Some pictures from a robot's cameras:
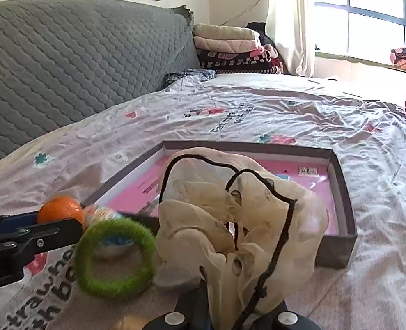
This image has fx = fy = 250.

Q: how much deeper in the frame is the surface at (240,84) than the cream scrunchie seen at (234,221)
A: I'd say 1.182 m.
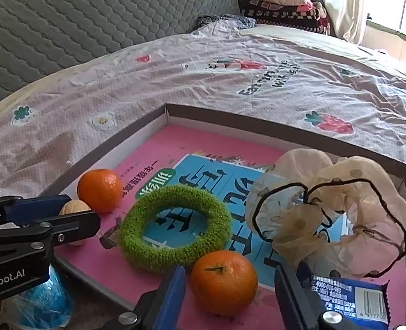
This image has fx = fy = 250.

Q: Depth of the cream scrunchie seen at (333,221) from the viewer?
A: That's 0.156 m.
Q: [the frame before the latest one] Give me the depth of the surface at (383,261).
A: About 0.182 m from the camera.
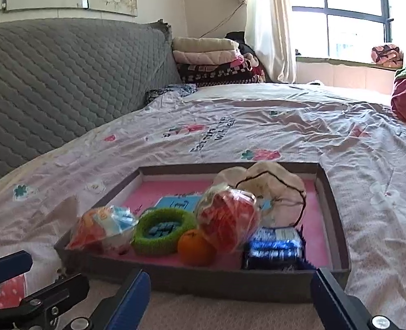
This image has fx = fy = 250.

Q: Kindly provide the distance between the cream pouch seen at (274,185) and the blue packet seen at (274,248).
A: Straight line: 0.084 m.
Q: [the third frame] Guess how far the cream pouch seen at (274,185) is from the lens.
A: About 0.261 m.
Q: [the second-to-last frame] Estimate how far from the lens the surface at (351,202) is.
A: Approximately 0.143 m.
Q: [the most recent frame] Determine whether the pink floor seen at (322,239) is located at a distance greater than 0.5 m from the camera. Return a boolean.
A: false
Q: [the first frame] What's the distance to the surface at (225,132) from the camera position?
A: It's about 0.563 m away.
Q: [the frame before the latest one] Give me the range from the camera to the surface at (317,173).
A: That's 0.152 m.
